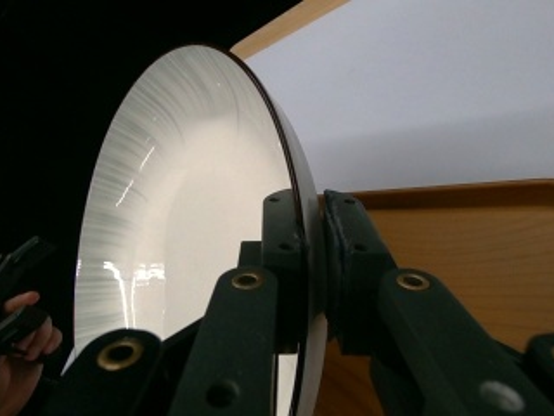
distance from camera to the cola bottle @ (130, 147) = Can't see any cola bottle
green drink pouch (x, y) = Green drink pouch not visible
distance from point (258, 75) to point (520, 262) = 15.4 inches
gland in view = False
measured distance the plate @ (187, 200) to point (501, 357) = 5.9 inches
